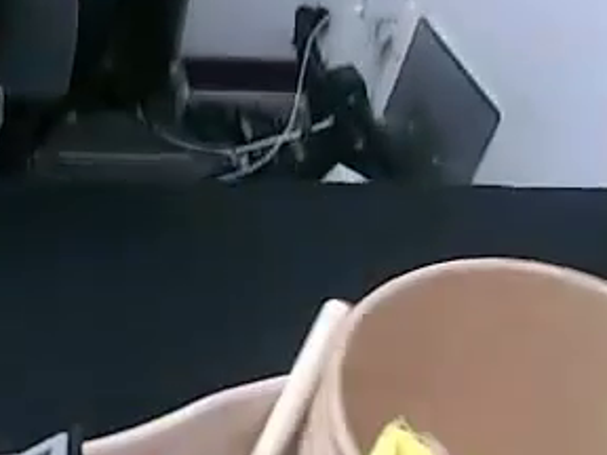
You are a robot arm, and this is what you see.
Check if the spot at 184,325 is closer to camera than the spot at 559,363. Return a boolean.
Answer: false
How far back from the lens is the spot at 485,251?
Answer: 0.527 meters
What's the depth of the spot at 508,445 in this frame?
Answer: 0.221 meters
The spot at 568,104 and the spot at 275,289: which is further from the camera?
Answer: the spot at 568,104
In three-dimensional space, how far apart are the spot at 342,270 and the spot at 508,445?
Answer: 0.270 meters
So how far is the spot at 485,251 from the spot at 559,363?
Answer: 0.319 meters
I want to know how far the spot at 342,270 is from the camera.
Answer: 0.489 meters
